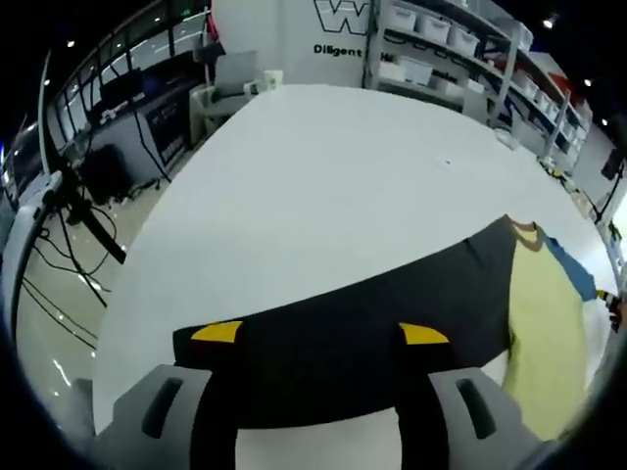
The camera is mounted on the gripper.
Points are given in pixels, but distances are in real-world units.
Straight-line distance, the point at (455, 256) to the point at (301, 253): seventeen centimetres.
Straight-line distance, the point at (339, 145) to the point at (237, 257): twenty-six centimetres.
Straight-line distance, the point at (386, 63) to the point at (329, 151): one hundred eighty-three centimetres.
